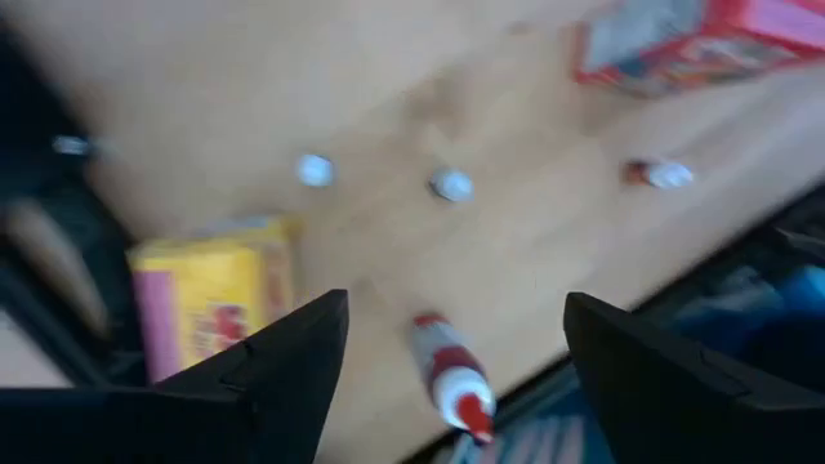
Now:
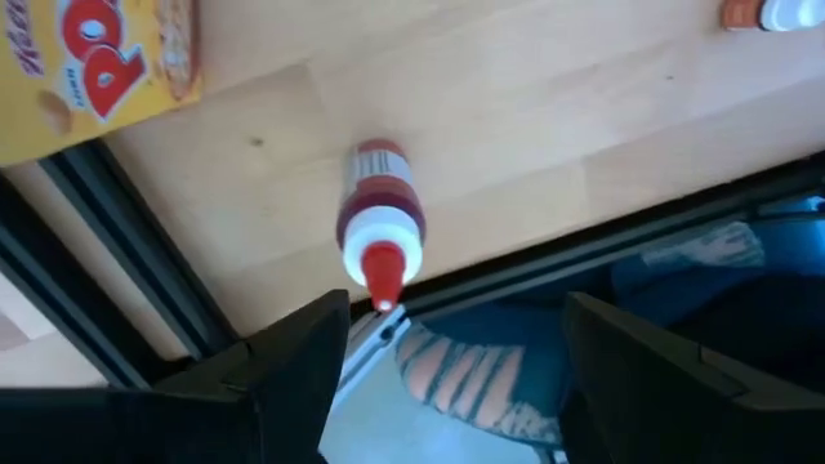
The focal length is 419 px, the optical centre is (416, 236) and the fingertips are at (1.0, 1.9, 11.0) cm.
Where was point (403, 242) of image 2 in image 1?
[477, 390]
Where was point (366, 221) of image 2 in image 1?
[447, 382]
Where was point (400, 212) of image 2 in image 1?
[466, 368]
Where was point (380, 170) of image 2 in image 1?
[440, 340]
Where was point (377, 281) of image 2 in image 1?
[472, 424]
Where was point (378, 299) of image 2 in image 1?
[476, 435]
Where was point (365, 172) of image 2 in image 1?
[429, 342]
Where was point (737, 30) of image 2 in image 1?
[639, 184]
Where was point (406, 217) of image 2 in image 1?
[471, 371]
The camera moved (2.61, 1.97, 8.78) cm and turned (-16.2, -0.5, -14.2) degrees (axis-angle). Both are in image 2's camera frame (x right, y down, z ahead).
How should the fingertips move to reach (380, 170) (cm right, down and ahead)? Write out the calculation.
In image 1: (440, 340)
Lens distortion: small
With the camera's turn undone = (440, 340) rotated by (16.2, 0.5, 14.2) degrees = (432, 224)
Disparity in y = 224 − 170 = 54 px
Pixels from centre = 224 − 236 = -12 px
Depth = (focal length × move down − pixels from centre × move ahead) / disparity = (419 × 1.97 − (-12) × 8.78) / 54 = (825.43 − (-105.36)) / 54 = 930.79 / 54 = 17.2 cm
Right of the camera = (x − centre x) × depth / focal length = (380 − 416) × 17.2 / 419 = -1.5 cm
Down from the camera = (y − centre y) × depth / focal length = (170 − 236) × 17.2 / 419 = -2.7 cm
Offset = (right, down, depth) − fingertips = (-1.5, -2.7, 17.2) − (1.0, 1.9, 11.0) = (-2.5, -4.6, 6.2) cm
Would closing now pinch that exact spot? no
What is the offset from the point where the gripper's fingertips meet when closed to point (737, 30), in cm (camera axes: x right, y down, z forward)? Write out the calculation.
In image 1: (639, 184)
Lens distortion: small
With the camera's turn undone = (639, 184) rotated by (16.2, 0.5, 14.2) degrees = (679, 120)
Disparity in y = 120 − 30 = 90 px
Pixels from centre = 120 − 236 = -116 px
Depth = (focal length × move down − pixels from centre × move ahead) / disparity = (419 × 1.97 − (-116) × 8.78) / 90 = (825.43 − (-1018.48)) / 90 = 1843.91 / 90 = 20.5 cm
Right of the camera ≈ 16.0 cm
Down from the camera ≈ -10.2 cm
Offset = (right, down, depth) − fingertips = (16.0, -10.2, 20.5) − (1.0, 1.9, 11.0) = (15.0, -12.1, 9.5) cm
Would closing now pinch that exact spot? no
